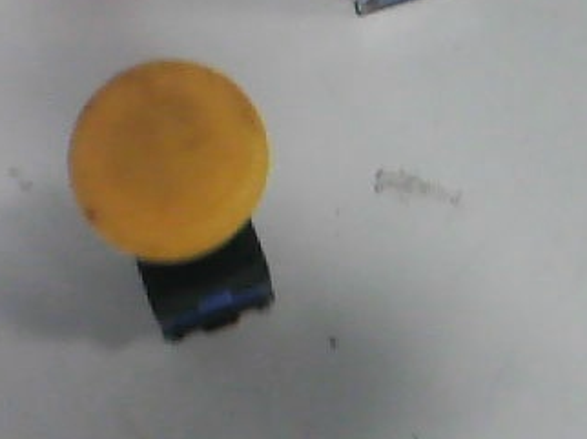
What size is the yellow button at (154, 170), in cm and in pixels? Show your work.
Physical size ≈ 3.6 cm
Edge pixels: (92, 221), (247, 97)
Size in pixels = √((247 − 92)² + (221 − 97)²) = 198 px
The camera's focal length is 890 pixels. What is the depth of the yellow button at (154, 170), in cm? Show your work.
Depth = focal length × physical size / size in pixels = 890 × 3.6 / 198 = 16.2 cm
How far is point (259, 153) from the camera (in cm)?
16.0
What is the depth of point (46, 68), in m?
0.241
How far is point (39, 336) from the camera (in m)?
0.230
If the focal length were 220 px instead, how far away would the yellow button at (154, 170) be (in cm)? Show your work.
Depth = focal length × physical size / size in pixels = 220 × 3.6 / 198 = 4.0 cm
